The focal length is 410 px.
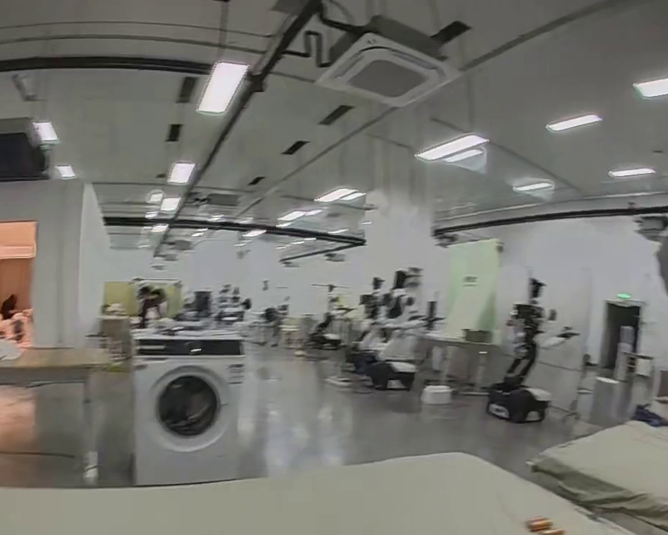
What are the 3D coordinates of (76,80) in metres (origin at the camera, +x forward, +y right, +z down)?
(6.192, -4.363, -3.815)

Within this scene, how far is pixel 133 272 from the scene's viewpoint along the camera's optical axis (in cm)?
747.0

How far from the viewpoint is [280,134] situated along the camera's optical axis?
365.28 inches

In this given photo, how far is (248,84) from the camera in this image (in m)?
4.736

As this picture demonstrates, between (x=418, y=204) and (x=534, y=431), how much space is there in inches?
203.08

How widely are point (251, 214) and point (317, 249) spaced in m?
1.613

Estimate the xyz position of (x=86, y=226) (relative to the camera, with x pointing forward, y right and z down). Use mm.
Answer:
(6219, -4173, -910)

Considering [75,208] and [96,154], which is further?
[96,154]

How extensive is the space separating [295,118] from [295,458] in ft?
25.809

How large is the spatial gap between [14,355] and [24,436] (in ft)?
3.792

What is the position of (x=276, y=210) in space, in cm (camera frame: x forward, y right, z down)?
(904.1, -122.4, -126.5)

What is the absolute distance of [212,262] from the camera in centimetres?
807.8

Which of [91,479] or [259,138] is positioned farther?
[259,138]

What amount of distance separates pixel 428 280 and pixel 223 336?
637.1 cm

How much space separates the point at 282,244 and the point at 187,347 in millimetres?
6776

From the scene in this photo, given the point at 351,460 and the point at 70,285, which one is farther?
the point at 70,285

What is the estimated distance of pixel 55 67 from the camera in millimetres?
3596

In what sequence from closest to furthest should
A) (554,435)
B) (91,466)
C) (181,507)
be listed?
(181,507) < (91,466) < (554,435)

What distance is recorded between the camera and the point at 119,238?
24.477 feet

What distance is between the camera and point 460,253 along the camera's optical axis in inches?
246.65

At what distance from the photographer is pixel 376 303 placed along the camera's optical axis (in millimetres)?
6310

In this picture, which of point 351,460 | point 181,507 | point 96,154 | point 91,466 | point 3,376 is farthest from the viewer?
point 96,154

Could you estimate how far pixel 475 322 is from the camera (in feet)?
18.531
